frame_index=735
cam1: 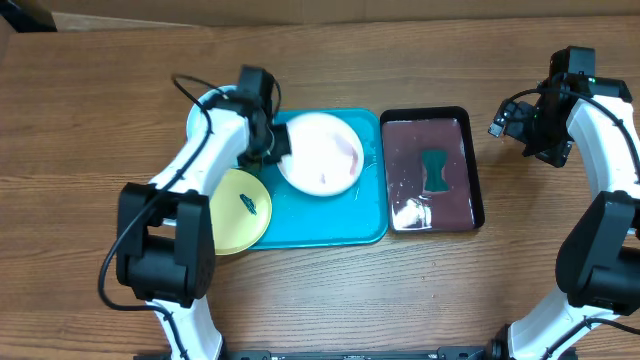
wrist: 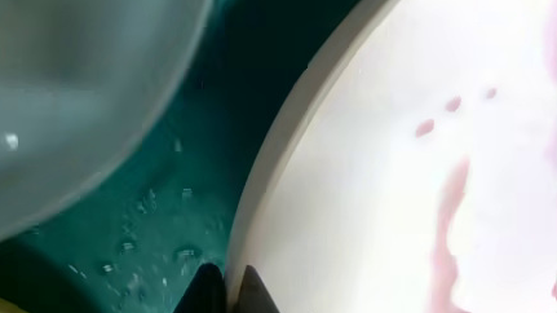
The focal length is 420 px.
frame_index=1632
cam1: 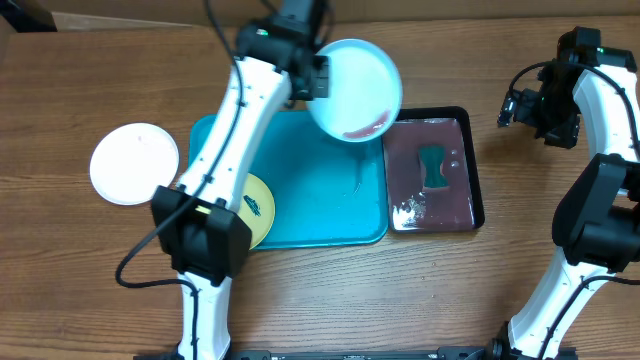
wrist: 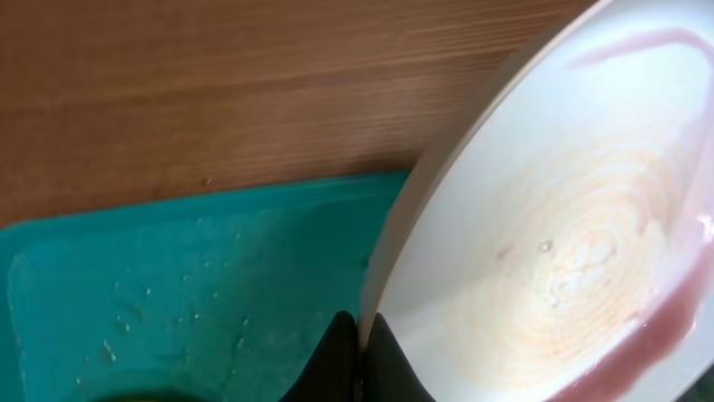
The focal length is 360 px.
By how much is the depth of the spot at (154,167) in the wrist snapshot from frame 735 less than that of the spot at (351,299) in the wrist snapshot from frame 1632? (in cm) 14.3
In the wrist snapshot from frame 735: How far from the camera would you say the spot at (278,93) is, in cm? 14.2
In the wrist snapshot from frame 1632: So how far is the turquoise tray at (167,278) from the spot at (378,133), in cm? 19.4
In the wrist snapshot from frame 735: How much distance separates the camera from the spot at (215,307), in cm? 7.4
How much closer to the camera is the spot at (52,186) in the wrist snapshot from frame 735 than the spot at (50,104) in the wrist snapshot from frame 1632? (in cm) 14.3
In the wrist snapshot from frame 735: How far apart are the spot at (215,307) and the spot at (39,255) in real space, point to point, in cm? 9.1
